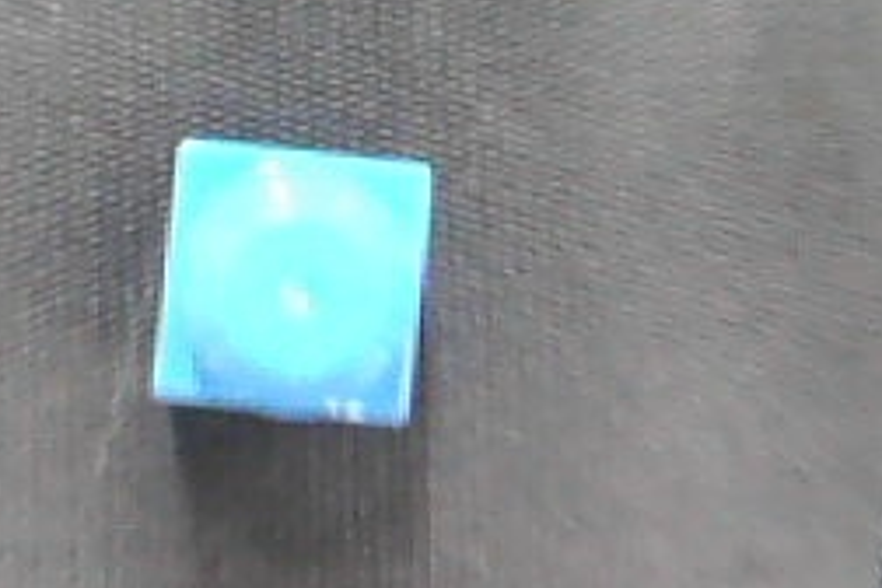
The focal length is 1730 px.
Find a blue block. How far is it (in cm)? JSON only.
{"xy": [292, 246], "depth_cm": 21.7}
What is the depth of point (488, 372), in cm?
25.9
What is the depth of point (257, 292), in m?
0.216
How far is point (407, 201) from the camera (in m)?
0.218
